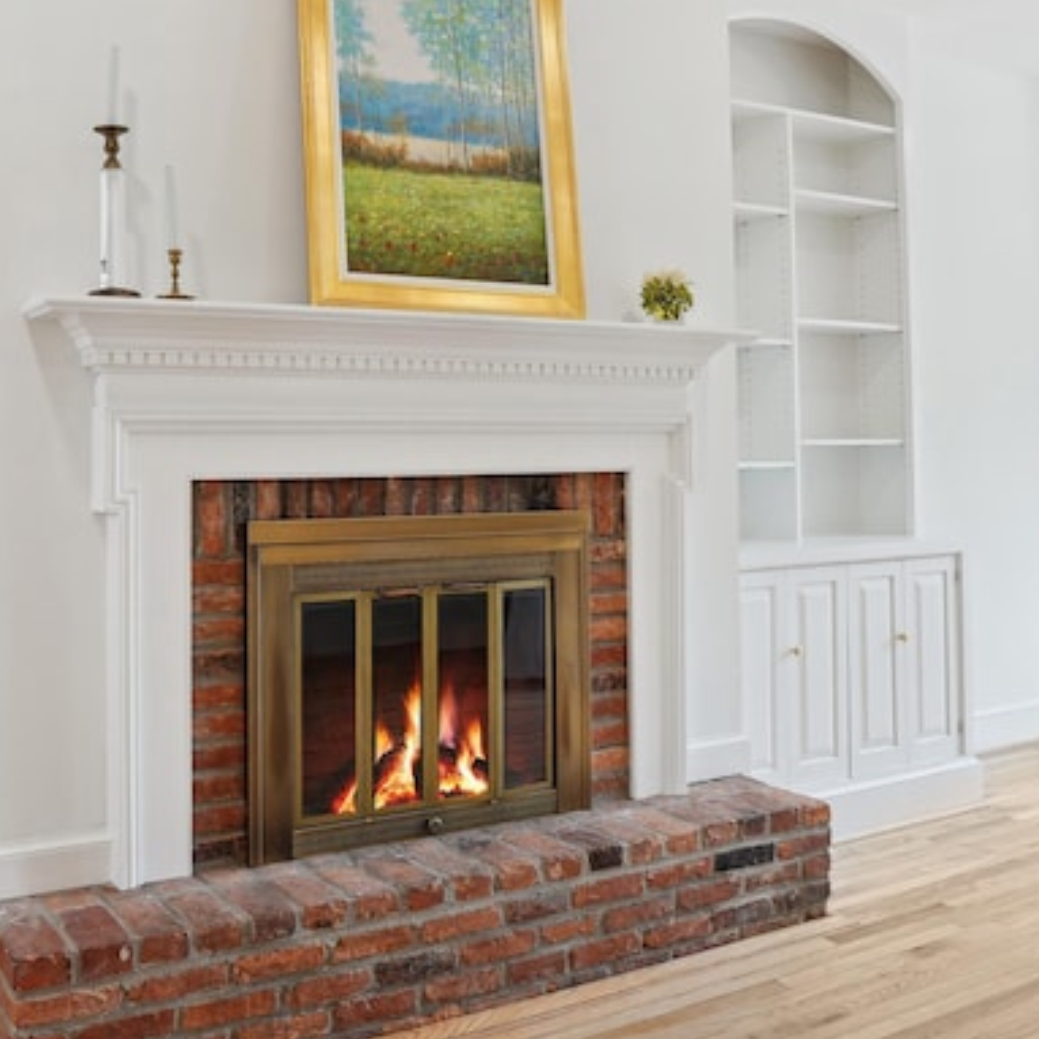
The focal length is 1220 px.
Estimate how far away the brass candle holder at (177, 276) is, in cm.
271.3
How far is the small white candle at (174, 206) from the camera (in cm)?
281.2
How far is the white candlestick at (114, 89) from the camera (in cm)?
265.0
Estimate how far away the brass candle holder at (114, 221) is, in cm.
264.5
